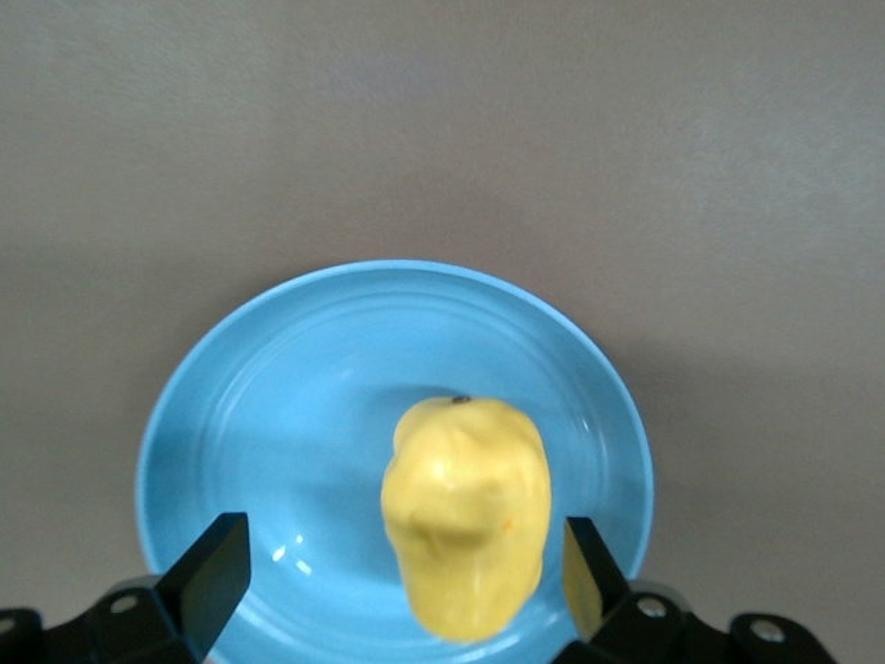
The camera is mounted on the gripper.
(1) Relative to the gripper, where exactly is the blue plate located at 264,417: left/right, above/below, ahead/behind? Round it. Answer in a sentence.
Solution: The move that takes the tool tip to the blue plate located at 264,417, in its own frame, is 6 cm left, 2 cm up and 5 cm forward.
